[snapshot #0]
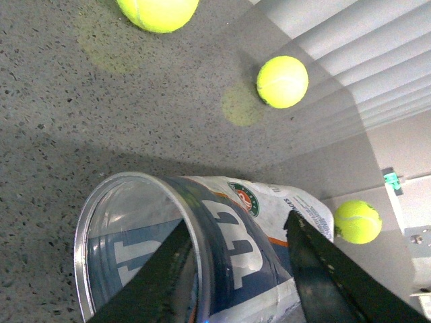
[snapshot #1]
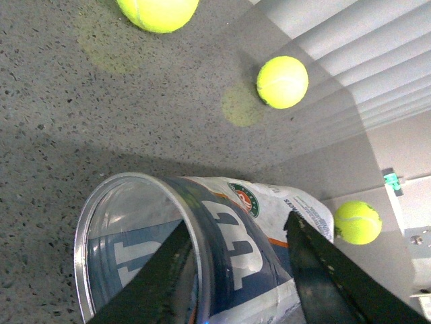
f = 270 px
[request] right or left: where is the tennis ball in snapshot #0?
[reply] right
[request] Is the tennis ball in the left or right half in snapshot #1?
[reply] right
